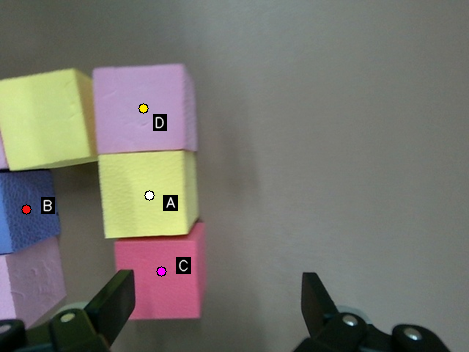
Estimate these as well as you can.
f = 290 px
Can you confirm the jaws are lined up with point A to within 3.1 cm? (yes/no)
no
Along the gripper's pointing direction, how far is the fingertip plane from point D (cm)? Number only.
4.2
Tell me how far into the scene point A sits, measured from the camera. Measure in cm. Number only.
19.8
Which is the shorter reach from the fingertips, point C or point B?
point C
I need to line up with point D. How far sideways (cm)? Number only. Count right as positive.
-5.4
